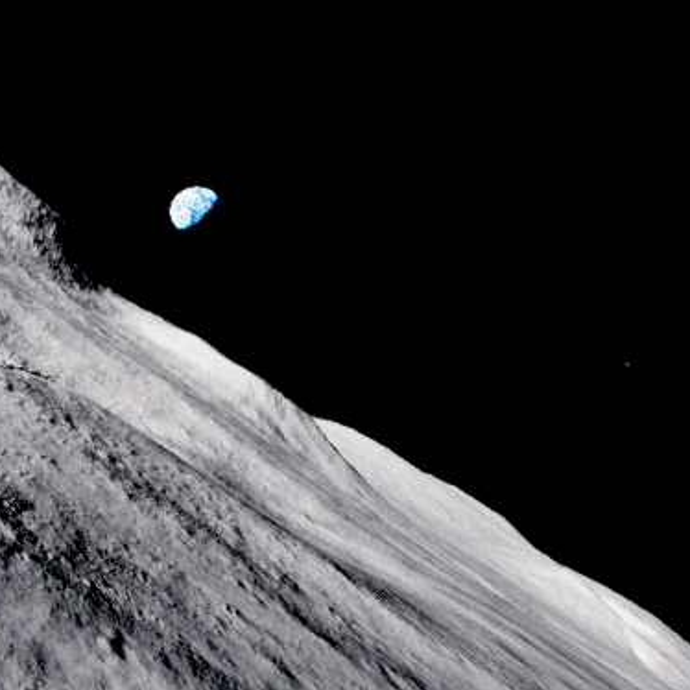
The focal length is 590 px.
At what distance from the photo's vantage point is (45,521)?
20.1 m

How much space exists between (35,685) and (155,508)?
2143cm

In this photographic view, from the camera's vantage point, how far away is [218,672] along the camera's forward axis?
1590cm

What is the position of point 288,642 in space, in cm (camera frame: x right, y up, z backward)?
(-231, -1199, -2263)

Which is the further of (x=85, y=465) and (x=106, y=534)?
(x=85, y=465)

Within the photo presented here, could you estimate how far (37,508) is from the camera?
68.8 ft

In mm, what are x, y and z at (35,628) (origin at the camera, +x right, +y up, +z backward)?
(-7081, -6526, -12534)

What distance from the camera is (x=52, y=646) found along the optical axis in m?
12.2

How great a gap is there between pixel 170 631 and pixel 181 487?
24724 mm

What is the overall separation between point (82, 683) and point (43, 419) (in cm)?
2711

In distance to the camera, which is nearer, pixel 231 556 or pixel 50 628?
pixel 50 628

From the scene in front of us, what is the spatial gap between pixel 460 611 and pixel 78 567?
7176 cm

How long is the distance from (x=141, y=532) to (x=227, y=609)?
6.11 metres

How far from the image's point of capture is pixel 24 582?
567 inches

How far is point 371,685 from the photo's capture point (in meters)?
23.7

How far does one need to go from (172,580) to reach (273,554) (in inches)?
668

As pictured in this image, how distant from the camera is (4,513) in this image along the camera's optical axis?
18363 mm

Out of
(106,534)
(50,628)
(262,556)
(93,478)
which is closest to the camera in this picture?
(50,628)

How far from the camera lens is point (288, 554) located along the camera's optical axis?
134ft

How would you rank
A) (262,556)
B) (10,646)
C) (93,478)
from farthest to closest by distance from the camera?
1. (262,556)
2. (93,478)
3. (10,646)

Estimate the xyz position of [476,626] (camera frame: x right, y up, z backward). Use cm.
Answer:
(1589, -3493, -7169)

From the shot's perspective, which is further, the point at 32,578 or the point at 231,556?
the point at 231,556

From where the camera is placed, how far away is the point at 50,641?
12.4m
